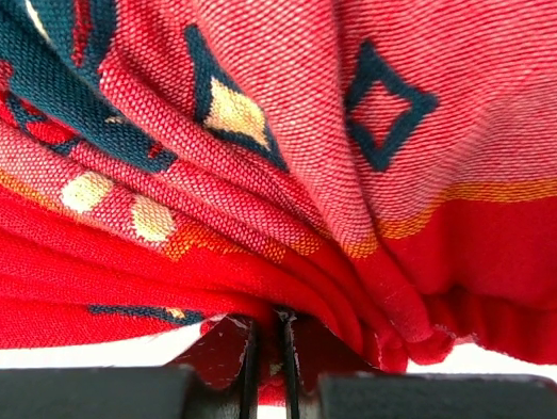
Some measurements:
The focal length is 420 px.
distance from camera to point (334, 261): 11.1 cm
distance from camera to point (439, 383): 3.3 cm
distance from camera to point (443, 139): 9.3 cm
